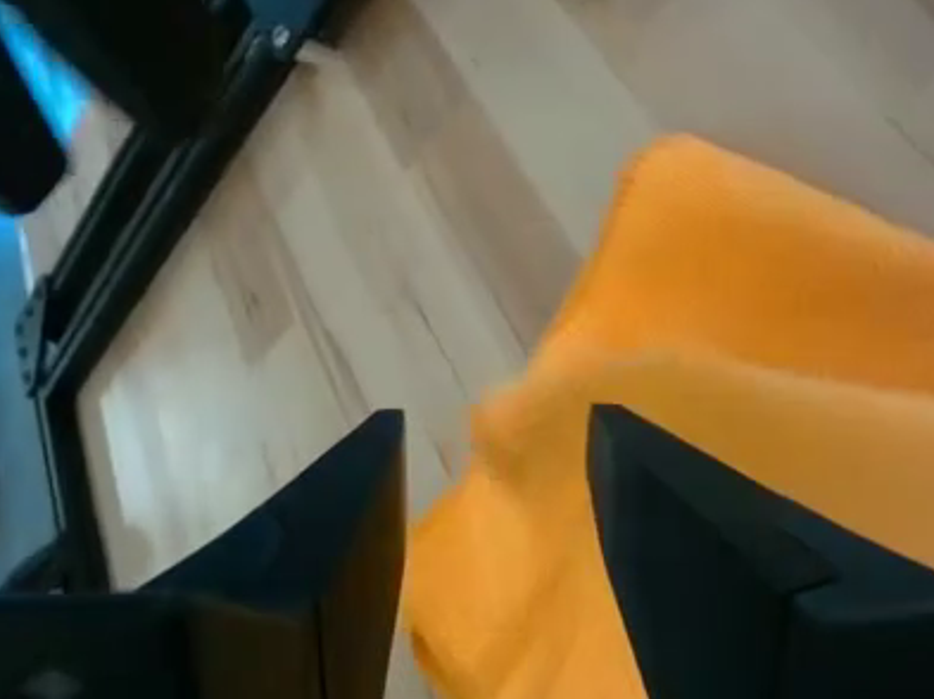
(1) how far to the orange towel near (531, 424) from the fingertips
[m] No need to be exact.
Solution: approx 0.13m
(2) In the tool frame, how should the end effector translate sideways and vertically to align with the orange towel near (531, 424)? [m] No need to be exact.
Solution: 0.02m to the right and 0.06m down
